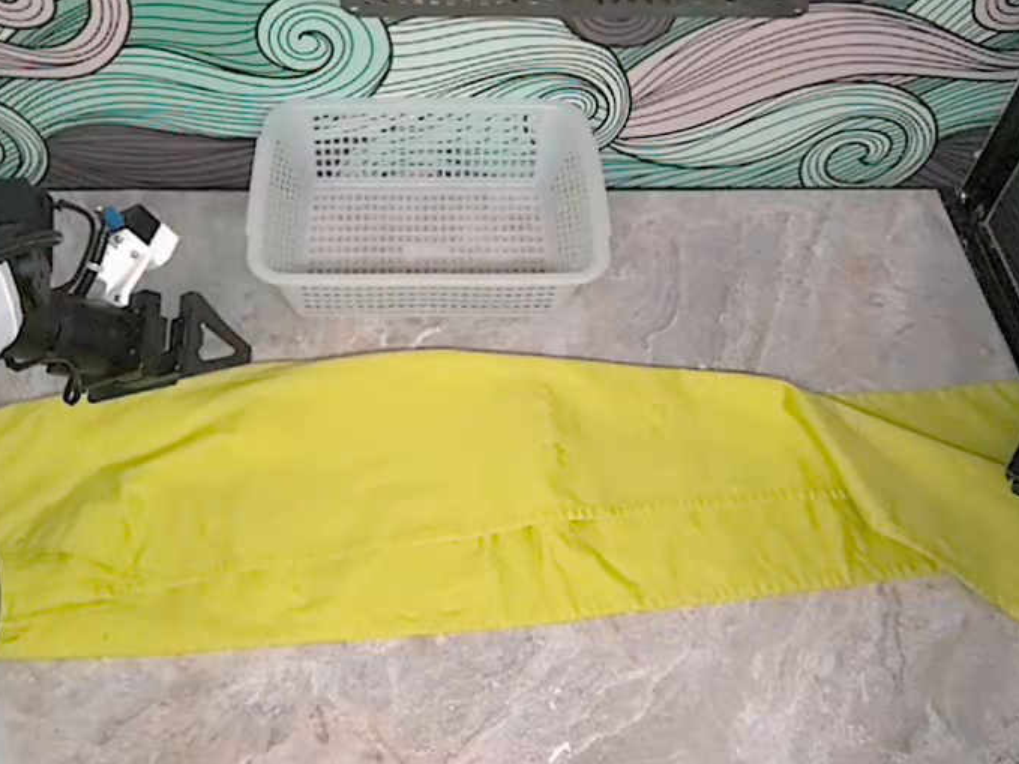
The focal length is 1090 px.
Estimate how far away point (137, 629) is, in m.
0.909
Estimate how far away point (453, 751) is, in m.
0.849
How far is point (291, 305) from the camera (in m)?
1.093
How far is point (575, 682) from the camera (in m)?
0.884
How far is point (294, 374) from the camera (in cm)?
105.2
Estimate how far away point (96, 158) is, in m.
1.248
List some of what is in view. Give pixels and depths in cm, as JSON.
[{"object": "white plastic mesh basket", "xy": [368, 210], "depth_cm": 121.4}]
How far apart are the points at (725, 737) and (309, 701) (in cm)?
33.0
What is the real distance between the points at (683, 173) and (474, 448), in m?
0.455
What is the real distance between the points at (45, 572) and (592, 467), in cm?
48.6
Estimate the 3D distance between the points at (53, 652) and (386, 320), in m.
0.436
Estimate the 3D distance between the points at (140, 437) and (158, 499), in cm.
6.9
